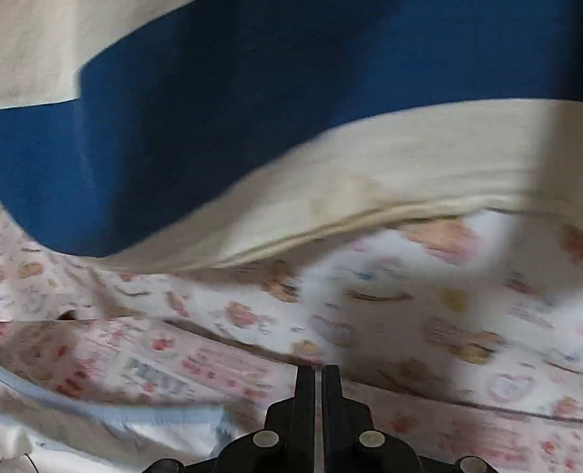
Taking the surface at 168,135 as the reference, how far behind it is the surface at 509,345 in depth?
2.6 inches.
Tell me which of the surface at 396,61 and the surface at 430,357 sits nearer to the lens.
The surface at 396,61.
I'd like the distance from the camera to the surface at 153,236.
4.2 inches.
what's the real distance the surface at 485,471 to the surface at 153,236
4.8 inches.
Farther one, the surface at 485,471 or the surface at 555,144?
The surface at 555,144.
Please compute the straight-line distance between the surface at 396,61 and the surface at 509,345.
6.2 inches.
